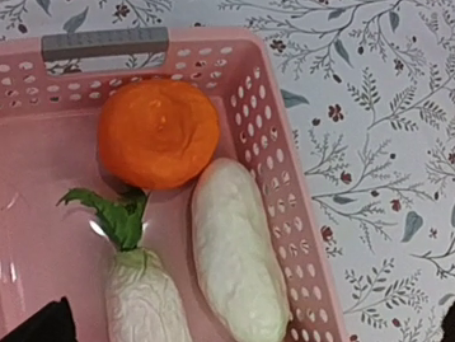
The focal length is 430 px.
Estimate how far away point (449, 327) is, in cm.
9.0
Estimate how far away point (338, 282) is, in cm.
32.3
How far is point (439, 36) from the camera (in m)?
0.487
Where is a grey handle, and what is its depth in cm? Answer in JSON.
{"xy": [107, 42], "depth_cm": 24.8}
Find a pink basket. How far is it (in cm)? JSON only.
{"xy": [17, 121], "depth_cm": 28.7}
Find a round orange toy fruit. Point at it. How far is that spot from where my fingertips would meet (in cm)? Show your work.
Where the fingertips would meet: at (259, 331), depth ≈ 9.4 cm
Round orange toy fruit: at (158, 125), depth ≈ 26.7 cm
Forward = object depth - fingertip depth = 26.7 - 9.4 = 17.3 cm
Right of the fingertips ≈ -6.3 cm
Down from the fingertips ≈ -4.4 cm
Straight-line distance = sqrt(forward^2 + right^2 + down^2) = sqrt(17.3^2 + (-6.3)^2 + (-4.4)^2) = 18.9 cm
